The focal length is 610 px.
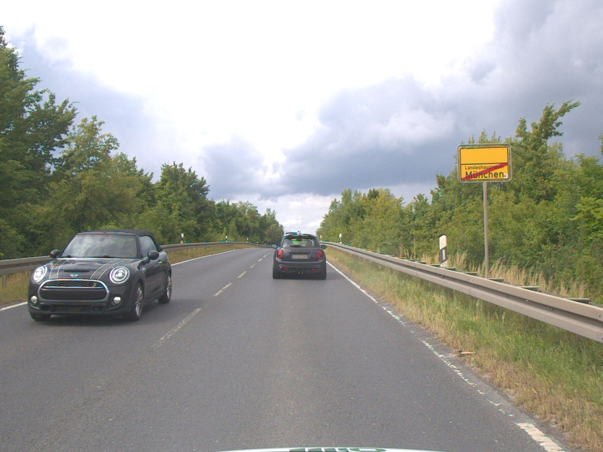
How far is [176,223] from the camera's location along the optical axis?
4558 cm

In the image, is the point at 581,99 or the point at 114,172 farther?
the point at 114,172

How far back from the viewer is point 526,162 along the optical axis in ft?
66.8

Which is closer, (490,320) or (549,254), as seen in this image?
(490,320)

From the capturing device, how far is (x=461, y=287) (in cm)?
1002

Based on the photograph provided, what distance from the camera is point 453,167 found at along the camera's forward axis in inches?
447

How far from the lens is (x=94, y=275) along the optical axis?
10.2 meters

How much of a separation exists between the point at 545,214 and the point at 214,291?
28.1 ft

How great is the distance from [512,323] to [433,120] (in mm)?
4591

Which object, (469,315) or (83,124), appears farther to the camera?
(83,124)

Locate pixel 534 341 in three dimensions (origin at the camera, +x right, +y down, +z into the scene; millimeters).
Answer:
(2710, 1279, 7078)

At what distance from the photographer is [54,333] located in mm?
8792

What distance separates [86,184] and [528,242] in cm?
2379

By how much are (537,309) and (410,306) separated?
4452mm

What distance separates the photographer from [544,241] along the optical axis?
15.8 metres

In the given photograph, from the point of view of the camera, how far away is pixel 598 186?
581 inches

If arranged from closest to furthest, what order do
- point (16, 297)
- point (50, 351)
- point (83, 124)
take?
1. point (50, 351)
2. point (16, 297)
3. point (83, 124)

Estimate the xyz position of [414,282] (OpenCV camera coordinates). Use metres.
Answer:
(2.65, 1.27, 14.25)

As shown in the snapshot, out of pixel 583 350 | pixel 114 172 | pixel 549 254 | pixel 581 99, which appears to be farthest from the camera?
pixel 114 172

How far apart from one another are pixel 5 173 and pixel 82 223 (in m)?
16.4

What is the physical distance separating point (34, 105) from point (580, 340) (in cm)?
1934

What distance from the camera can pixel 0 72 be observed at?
1988cm

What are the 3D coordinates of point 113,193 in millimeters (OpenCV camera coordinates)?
(-10496, -1751, 34054)
